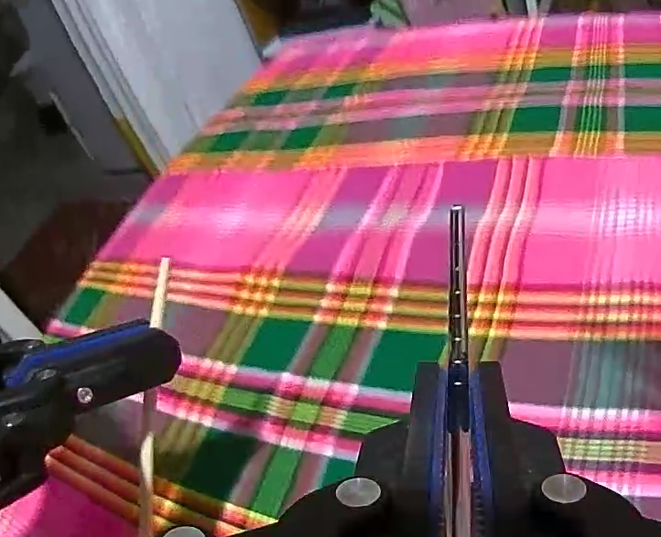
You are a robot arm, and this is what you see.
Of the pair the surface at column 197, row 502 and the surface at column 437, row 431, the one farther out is the surface at column 197, row 502.
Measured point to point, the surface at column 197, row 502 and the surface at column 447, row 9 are 116 centimetres apart.
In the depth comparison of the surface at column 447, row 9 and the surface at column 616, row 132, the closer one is the surface at column 616, row 132.
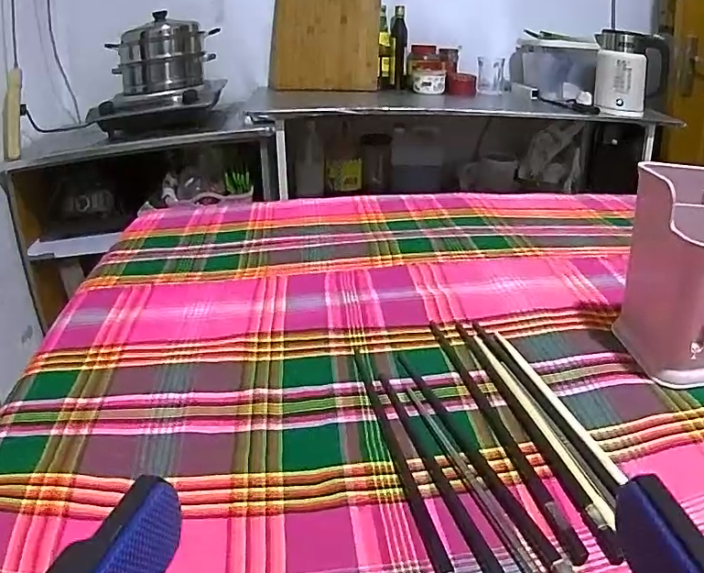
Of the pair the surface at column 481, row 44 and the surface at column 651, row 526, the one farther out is the surface at column 481, row 44.
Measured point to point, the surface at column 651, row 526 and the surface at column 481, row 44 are 183 centimetres apart.
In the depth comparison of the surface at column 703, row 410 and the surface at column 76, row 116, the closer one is the surface at column 703, row 410.
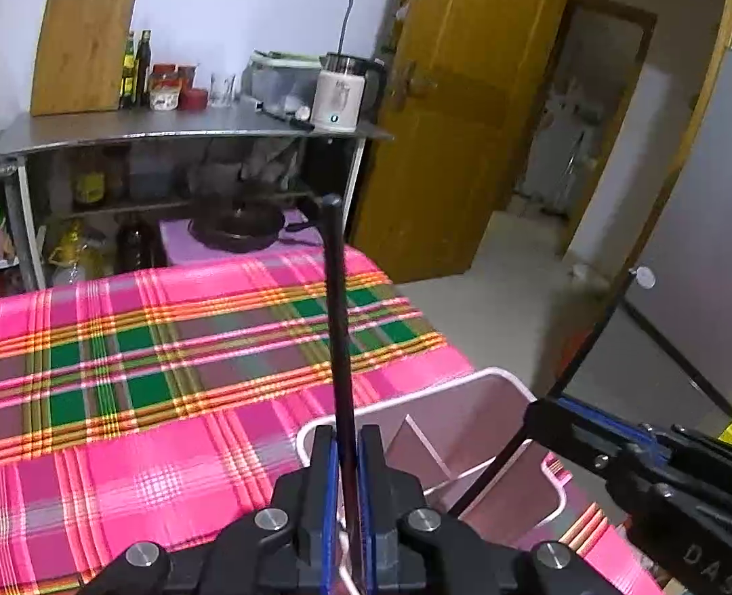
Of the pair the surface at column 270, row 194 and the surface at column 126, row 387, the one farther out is the surface at column 270, row 194.
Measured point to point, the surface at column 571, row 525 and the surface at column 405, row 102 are 138 centimetres apart.
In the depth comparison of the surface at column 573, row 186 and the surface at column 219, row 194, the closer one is the surface at column 219, row 194.
